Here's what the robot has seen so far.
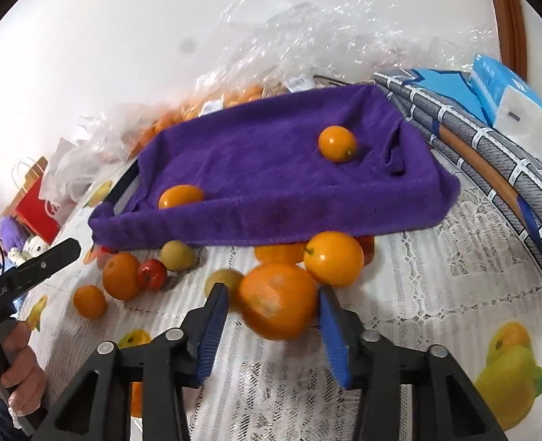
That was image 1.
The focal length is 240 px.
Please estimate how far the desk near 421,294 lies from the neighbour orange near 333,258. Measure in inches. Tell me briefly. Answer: Estimated: 2.3 inches.
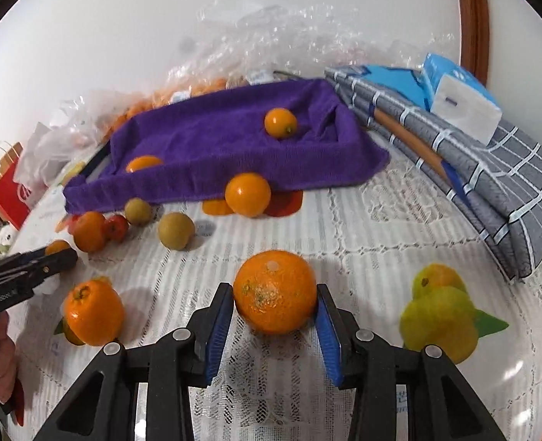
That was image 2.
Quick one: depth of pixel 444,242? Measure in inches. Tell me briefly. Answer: It's 5.2 inches away.
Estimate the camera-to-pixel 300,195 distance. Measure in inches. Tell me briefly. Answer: Pixel 300,195 sits about 7.2 inches away.
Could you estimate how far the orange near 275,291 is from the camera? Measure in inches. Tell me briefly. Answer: Around 3.7 inches.
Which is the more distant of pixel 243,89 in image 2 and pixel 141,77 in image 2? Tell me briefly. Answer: Pixel 141,77 in image 2, I'd say.
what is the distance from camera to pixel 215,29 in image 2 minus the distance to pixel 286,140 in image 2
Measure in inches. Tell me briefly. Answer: Estimated 5.3 inches.
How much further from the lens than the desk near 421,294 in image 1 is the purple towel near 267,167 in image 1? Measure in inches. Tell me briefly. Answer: 4.6 inches.
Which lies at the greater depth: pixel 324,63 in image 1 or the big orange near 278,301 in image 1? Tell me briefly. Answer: Farther: pixel 324,63 in image 1
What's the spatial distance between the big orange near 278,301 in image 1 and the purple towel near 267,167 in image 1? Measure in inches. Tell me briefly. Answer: I'd say 6.0 inches.
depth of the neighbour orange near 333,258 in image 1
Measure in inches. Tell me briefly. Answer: Estimated at 4.5 inches.
